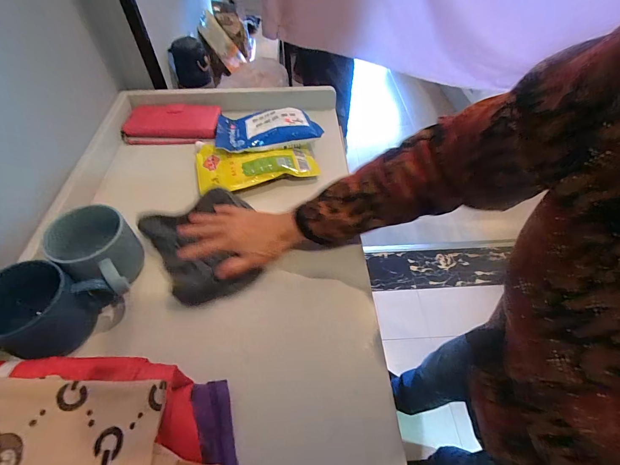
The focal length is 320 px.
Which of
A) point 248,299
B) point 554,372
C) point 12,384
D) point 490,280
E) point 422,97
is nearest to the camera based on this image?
point 554,372

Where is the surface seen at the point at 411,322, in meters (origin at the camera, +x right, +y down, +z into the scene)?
(0.378, 0.337, 1.181)

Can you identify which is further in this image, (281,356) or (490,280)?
(490,280)

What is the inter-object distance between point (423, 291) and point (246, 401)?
42.08 inches

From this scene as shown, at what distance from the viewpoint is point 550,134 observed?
0.22 metres

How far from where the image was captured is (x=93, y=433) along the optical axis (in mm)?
233

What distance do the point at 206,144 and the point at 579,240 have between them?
20.24 inches

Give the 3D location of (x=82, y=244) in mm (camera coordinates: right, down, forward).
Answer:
(-248, 13, 344)

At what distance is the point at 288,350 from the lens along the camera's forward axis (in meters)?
0.36

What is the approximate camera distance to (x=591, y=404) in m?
0.19

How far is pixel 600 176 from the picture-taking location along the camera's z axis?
178mm

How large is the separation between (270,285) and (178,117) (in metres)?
0.38

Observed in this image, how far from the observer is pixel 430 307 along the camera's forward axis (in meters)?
1.22

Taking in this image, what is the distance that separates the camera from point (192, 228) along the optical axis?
426 millimetres

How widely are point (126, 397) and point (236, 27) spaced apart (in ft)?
3.36

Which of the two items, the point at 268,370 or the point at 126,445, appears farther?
the point at 268,370

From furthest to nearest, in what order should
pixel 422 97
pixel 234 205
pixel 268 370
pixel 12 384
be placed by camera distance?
pixel 422 97, pixel 234 205, pixel 268 370, pixel 12 384

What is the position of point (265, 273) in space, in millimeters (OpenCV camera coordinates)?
(-57, 52, 401)

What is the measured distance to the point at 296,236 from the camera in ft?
1.31

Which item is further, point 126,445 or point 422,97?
point 422,97

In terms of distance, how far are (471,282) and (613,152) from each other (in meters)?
1.21

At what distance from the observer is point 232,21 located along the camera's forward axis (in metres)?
0.92

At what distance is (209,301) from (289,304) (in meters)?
0.10
